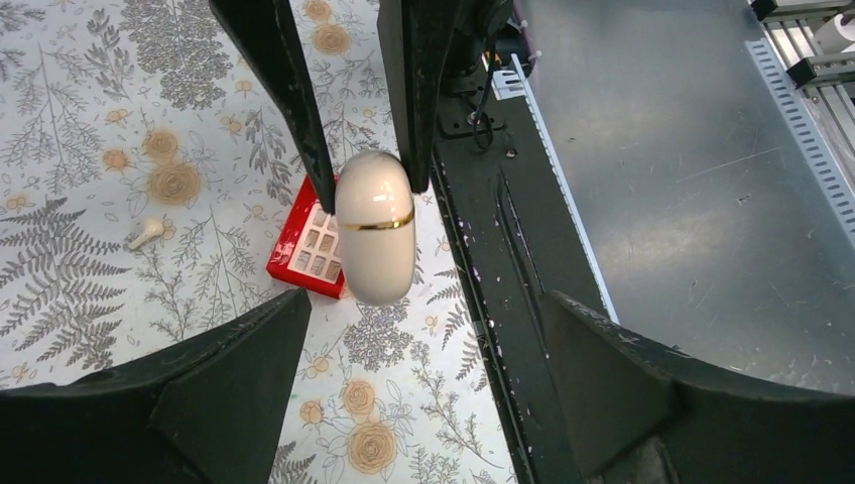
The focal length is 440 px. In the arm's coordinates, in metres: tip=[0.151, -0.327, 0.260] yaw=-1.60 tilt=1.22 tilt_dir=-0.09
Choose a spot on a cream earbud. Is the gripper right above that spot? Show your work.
Cream earbud: pixel (375, 209)
Where the gripper would land: (381, 360)
Error right in the picture ≈ -0.019 m
Error up in the picture ≈ 0.017 m
Picture right, in the arm's axes = (cos(yaw), sin(yaw)) = (cos(-1.60), sin(-1.60)) = (-0.029, -1.000)
Picture up, in the arm's axes = (-sin(yaw), cos(yaw)) = (1.000, -0.029)
Move = error right × picture right + error up × picture up = -0.019 × (-0.029, -1.000) + 0.017 × (1.000, -0.029) = (0.018, 0.019) m
New position = tip + move = (0.151, -0.327) + (0.018, 0.019) = (0.169, -0.308) m
Distance to move = √(0.018² + 0.019²) = 0.026 m
Lined up (within 0.02 m)? 0.026 ≥ 0.02, so no
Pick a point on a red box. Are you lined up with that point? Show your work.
Red box: pixel (303, 264)
Where the gripper would land: (381, 360)
Error right in the picture ≈ -0.072 m
Error up in the picture ≈ 0.083 m
Picture right, in the arm's axes = (cos(yaw), sin(yaw)) = (cos(-1.60), sin(-1.60)) = (-0.029, -1.000)
Picture up, in the arm's axes = (-sin(yaw), cos(yaw)) = (1.000, -0.029)
Move = error right × picture right + error up × picture up = -0.072 × (-0.029, -1.000) + 0.083 × (1.000, -0.029) = (0.085, 0.070) m
New position = tip + move = (0.151, -0.327) + (0.085, 0.070) = (0.236, -0.257) m
Distance to move = √(0.085² + 0.070²) = 0.110 m
Lined up (within 0.02 m)? 0.110 ≥ 0.02, so no
